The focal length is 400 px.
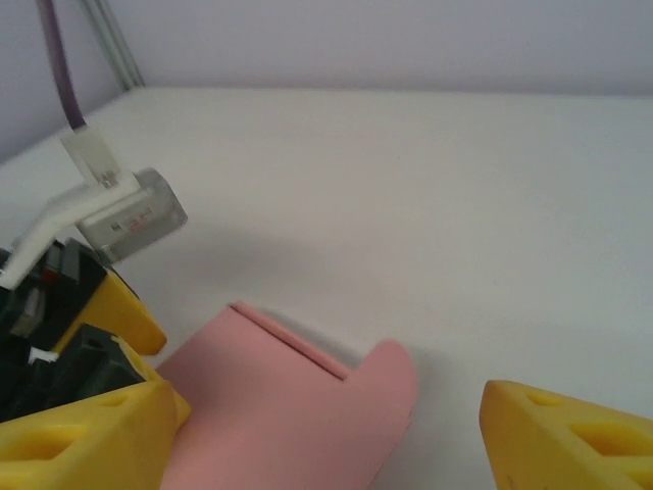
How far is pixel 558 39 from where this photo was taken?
475 millimetres

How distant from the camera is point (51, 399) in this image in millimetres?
152

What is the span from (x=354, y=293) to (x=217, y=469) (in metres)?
0.15

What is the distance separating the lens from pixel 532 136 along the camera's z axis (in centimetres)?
43.0

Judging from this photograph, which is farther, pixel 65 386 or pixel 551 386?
pixel 551 386

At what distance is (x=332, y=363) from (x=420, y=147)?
0.29 metres

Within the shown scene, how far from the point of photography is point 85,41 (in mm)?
723

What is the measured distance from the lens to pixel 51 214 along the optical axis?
173 mm

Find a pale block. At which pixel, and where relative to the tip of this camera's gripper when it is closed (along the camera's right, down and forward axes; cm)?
(134,214), offset (-9.1, -4.9, 8.9)

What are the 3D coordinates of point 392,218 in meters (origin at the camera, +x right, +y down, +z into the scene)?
(0.059, -0.023, 0.365)

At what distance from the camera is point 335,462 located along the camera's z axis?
0.659ft

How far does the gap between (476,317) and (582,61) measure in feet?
1.31

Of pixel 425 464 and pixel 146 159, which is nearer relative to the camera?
pixel 425 464

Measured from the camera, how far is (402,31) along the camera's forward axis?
54.3 centimetres

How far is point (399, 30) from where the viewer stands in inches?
21.41

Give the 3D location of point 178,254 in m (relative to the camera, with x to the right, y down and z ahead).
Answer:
(-0.142, 0.010, 0.375)

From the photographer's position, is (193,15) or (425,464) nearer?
(425,464)

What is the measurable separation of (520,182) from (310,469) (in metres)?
0.31

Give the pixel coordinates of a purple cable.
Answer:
(57, 61)
